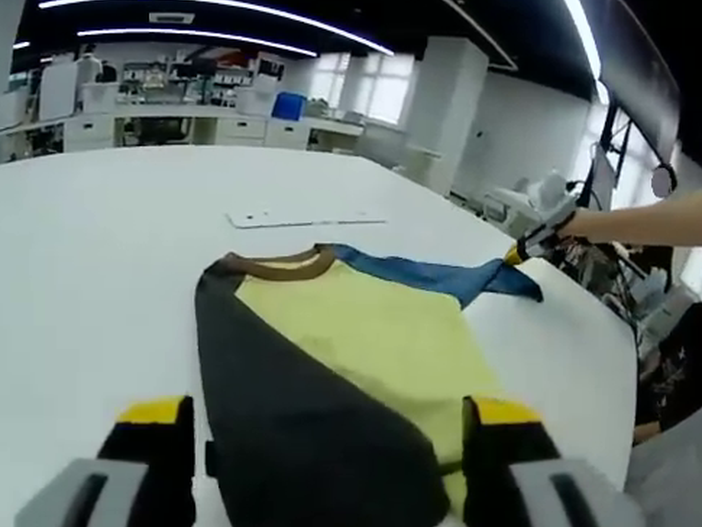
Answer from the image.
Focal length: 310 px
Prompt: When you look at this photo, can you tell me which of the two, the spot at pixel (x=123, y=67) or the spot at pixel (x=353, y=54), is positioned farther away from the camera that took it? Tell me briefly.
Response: It's the spot at pixel (x=353, y=54).

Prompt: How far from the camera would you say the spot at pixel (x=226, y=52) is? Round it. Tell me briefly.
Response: I'd estimate 5.07 m.

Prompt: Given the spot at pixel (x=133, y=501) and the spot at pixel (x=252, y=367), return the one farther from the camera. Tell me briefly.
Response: Probably the spot at pixel (x=252, y=367).

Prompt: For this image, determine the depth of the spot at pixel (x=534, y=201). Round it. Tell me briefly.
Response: It's about 0.43 m away.

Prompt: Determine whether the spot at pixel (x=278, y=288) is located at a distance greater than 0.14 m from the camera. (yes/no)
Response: Yes

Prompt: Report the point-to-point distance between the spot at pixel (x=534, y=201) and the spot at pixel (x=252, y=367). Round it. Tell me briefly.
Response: It comes to 0.48 m.

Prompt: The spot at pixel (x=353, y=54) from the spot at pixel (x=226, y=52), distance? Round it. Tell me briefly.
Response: Around 2.79 m.

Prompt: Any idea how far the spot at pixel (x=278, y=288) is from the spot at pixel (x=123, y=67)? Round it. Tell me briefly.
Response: The distance is about 6.71 m.

